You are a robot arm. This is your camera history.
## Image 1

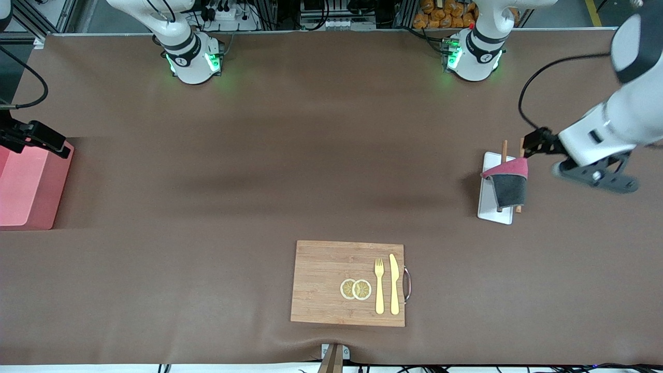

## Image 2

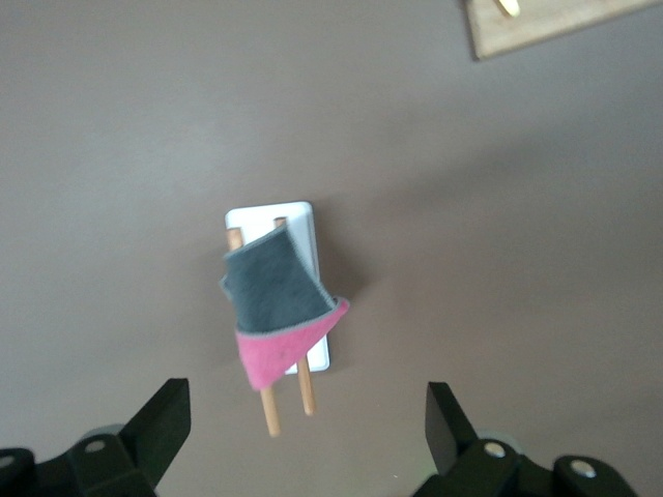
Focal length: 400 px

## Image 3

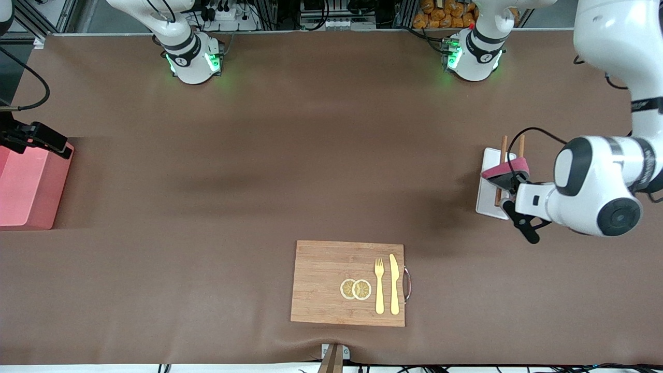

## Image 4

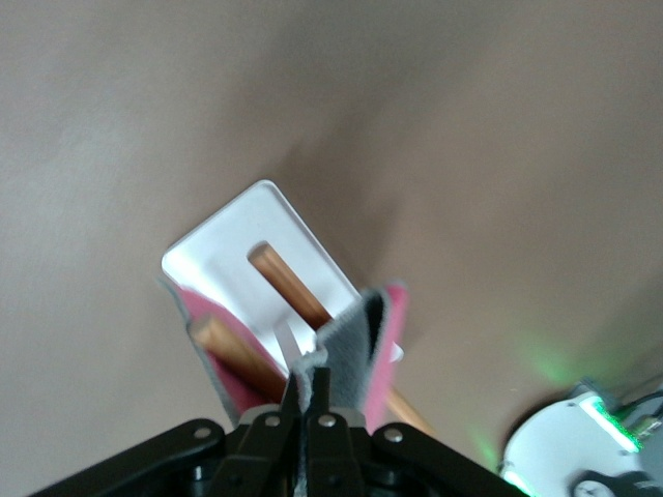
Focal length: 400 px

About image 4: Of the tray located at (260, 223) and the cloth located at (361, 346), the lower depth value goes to the cloth.
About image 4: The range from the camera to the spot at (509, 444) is 56.7 cm.
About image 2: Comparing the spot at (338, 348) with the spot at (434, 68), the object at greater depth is the spot at (338, 348).
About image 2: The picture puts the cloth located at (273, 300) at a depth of 41.2 cm.
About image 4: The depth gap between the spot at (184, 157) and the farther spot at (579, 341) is 24.6 cm.
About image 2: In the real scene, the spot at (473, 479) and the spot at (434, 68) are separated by 47.3 cm, point to point.
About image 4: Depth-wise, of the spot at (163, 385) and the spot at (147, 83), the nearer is the spot at (147, 83).
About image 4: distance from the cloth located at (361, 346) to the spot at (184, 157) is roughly 18.6 cm
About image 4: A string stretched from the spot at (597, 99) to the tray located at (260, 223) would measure 33.1 cm.
